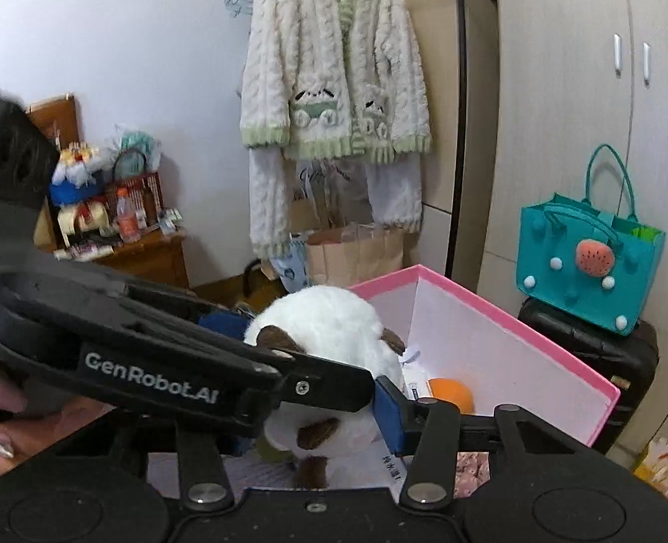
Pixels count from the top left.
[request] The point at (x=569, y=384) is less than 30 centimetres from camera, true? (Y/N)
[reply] Y.
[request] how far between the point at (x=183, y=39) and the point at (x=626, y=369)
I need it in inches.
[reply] Somewhere around 67.2 inches.
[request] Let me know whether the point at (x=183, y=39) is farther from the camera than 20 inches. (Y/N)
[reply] Y.
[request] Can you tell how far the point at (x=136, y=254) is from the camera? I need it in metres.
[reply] Estimated at 1.062 metres.
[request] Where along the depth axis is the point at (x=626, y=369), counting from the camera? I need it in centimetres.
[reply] That's 55.3 centimetres.
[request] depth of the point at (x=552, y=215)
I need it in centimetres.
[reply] It's roughly 60.9 centimetres from the lens.
